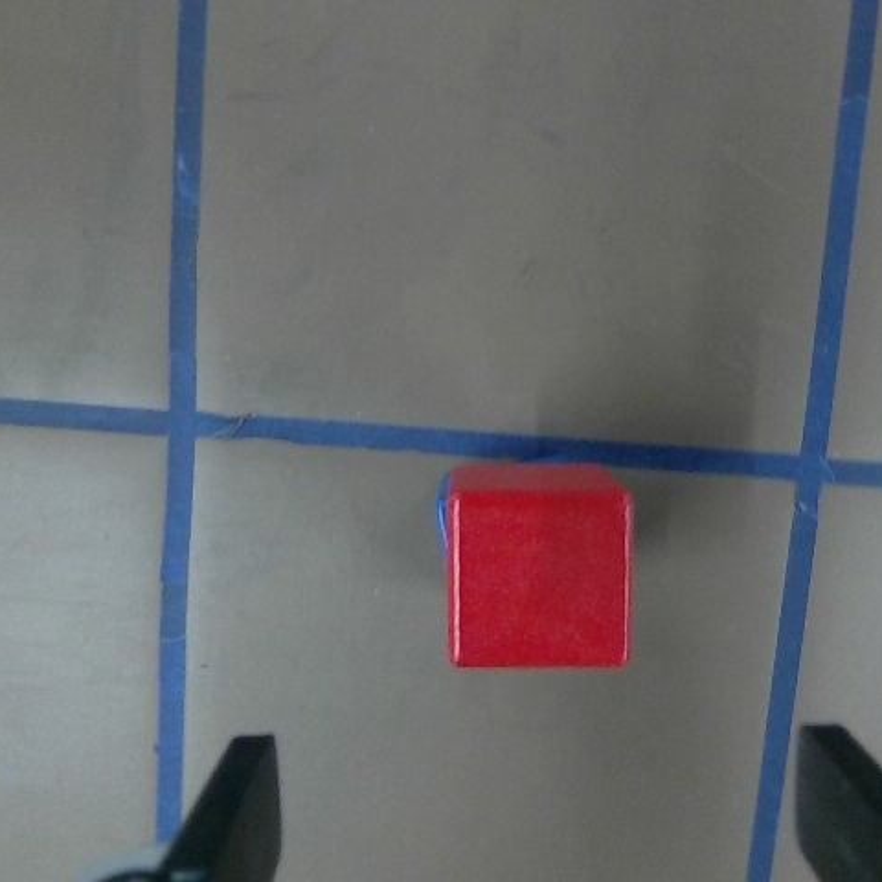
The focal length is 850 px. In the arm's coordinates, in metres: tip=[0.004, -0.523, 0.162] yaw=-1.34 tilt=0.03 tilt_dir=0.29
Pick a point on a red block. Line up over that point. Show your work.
Red block: at (541, 533)
Going straight down, the gripper lands at: (515, 641)
Gap right in the image ~ 0.007 m
Gap up in the image ~ 0.030 m
Image right, in the arm's axes = (cos(yaw), sin(yaw)) = (cos(-1.34), sin(-1.34)) = (0.229, -0.973)
Image up, in the arm's axes = (-sin(yaw), cos(yaw)) = (0.973, 0.229)
Move = gap right * image right + gap up * image up = 0.007 * (0.229, -0.973) + 0.030 * (0.973, 0.229) = (0.031, 0.000) m
Target = tip + move = (0.004, -0.523) + (0.031, 0.000) = (0.035, -0.523) m
Length of the move = sqrt(0.031**2 + 0.000**2) = 0.031 m
Lined up before the move (within 0.02 m)? 0.031 >= 0.02, so no
